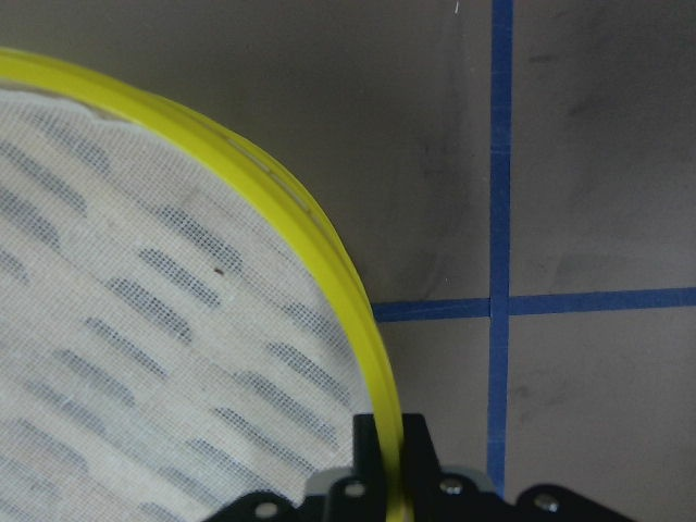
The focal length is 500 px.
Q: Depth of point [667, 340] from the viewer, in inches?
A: Around 10.5 inches.
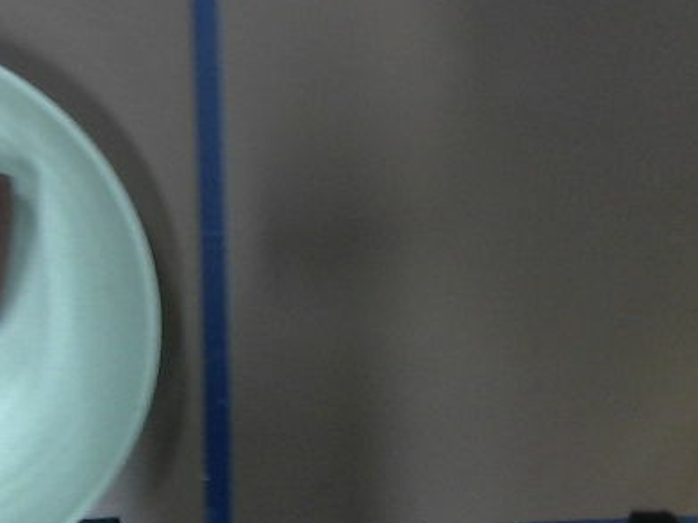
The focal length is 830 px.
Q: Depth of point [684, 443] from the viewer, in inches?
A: Around 13.5 inches.
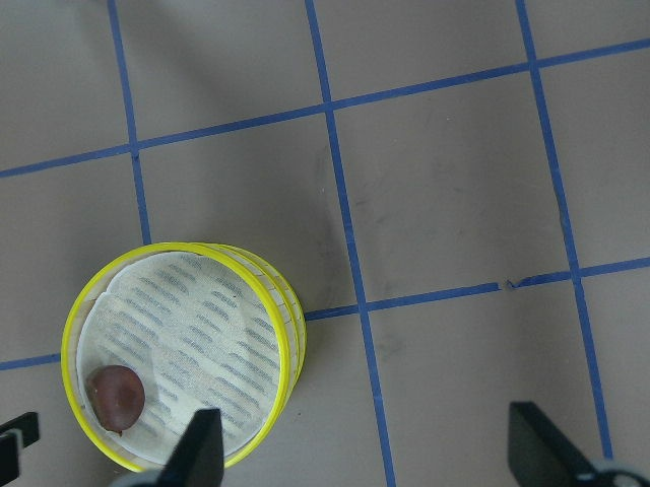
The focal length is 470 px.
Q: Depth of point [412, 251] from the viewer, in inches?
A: Around 21.3 inches.
